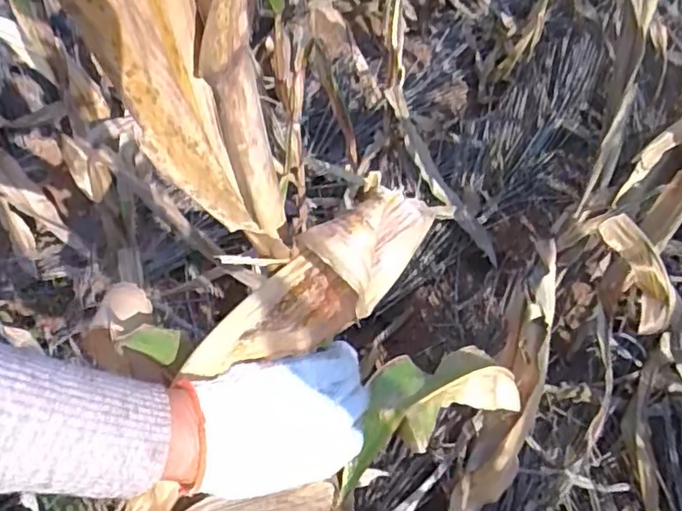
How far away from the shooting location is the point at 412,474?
117.9cm

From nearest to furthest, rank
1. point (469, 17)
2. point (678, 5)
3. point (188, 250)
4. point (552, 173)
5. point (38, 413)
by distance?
1. point (38, 413)
2. point (188, 250)
3. point (552, 173)
4. point (678, 5)
5. point (469, 17)

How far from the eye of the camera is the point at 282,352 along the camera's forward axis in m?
0.369

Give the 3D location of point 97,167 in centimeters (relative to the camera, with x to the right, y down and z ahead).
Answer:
(-41.1, -14.8, 103.5)

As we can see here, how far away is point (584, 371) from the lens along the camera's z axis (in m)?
1.488

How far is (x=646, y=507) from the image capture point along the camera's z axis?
4.003ft

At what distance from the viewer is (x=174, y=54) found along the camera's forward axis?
23.7 cm

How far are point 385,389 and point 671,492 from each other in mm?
1035

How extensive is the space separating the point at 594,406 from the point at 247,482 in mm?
1130

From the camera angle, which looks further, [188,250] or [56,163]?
[56,163]

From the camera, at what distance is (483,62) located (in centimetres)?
242.8

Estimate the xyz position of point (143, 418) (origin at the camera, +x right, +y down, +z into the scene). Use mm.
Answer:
(-103, 85, 319)

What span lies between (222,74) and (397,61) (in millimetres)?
1322

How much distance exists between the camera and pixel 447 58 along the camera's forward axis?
2.397 metres

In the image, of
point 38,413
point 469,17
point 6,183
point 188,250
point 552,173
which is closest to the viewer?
point 38,413

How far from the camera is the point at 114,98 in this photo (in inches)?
68.66

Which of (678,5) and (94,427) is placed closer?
(94,427)

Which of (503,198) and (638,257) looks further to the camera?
(503,198)

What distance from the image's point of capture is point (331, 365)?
1.268ft

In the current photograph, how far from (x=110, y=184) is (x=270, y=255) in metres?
0.840

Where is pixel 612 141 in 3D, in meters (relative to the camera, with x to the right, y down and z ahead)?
(0.275, -0.116, 0.621)

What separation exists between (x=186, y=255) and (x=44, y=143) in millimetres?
657

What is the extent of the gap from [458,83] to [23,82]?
159.4 centimetres
